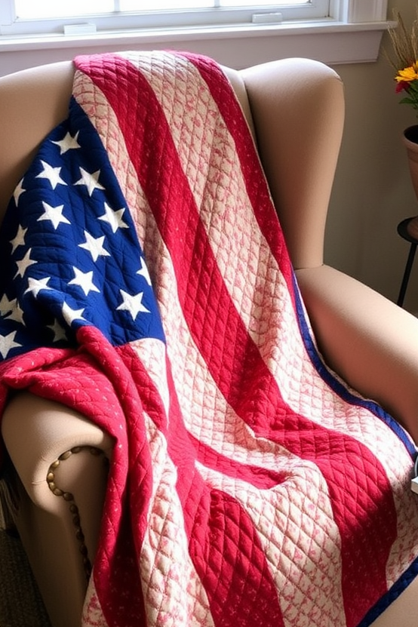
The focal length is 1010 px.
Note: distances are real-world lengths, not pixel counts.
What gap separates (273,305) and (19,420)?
628mm

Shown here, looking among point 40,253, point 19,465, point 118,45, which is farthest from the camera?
point 118,45

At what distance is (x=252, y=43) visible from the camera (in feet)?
8.37

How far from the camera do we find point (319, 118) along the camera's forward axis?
2.02 m

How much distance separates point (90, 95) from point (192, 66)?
0.23 meters

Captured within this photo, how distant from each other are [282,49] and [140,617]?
1.58 m

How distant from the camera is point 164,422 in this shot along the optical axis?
1614 millimetres

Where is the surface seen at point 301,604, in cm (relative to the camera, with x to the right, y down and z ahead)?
(14, 45, 154)

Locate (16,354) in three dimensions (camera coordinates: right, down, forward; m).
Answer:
(-0.33, 0.07, 1.71)

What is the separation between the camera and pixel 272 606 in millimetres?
1519

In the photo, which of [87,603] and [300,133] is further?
[300,133]

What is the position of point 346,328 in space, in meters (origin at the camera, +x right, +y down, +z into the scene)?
(0.26, 0.03, 1.91)

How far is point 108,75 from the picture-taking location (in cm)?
199

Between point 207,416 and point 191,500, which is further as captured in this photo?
point 207,416

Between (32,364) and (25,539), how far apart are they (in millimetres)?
462

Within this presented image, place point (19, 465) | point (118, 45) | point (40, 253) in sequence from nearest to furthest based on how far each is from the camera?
point (19, 465), point (40, 253), point (118, 45)

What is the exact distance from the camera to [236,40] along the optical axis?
8.32ft

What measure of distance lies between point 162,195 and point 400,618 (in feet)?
2.92

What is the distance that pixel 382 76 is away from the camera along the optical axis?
266cm

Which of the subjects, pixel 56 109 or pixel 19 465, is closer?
pixel 19 465

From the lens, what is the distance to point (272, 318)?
1.95 meters

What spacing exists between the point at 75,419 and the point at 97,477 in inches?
3.6

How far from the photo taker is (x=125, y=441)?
4.90 feet
